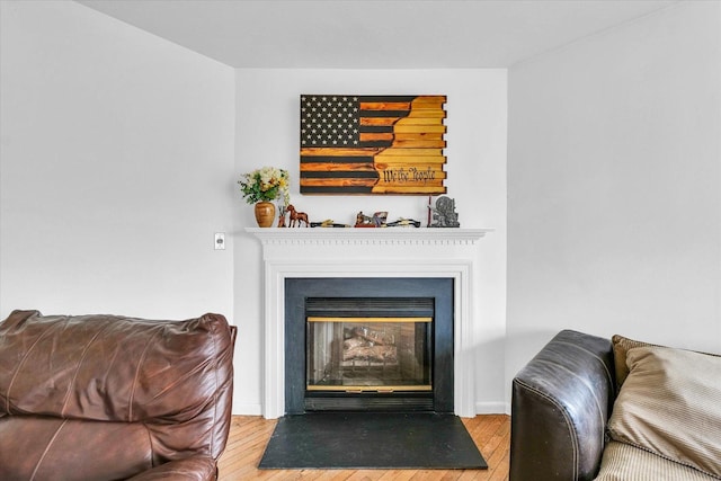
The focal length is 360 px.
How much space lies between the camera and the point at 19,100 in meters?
1.78

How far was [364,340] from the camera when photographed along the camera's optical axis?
2.69 metres

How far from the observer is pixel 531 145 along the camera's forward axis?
2484mm

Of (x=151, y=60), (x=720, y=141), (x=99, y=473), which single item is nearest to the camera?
(x=99, y=473)

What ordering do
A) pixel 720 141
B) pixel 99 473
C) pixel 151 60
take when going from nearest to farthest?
pixel 99 473
pixel 720 141
pixel 151 60

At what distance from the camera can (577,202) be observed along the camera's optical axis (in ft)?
7.43

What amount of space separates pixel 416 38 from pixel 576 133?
1.16 metres

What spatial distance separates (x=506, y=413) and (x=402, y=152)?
201 cm

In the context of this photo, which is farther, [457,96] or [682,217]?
[457,96]

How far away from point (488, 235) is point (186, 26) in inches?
92.8

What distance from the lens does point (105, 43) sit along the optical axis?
6.77ft

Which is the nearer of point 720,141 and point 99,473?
point 99,473

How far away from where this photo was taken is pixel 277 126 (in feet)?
8.55

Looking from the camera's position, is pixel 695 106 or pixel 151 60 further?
pixel 151 60

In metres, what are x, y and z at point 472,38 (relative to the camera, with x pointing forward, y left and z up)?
(2.23, -0.69, 1.25)

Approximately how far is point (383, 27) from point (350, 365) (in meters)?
2.26

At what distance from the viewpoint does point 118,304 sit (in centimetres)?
214

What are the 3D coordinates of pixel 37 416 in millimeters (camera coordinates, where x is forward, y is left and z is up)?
(1139, 1016, -553)

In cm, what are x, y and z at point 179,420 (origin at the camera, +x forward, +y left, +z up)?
(113, 57, -56)

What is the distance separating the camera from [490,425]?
2.43 m

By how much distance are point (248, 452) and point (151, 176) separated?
5.80 ft

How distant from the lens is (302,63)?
2.54 m

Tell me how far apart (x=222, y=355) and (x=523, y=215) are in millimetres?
2144
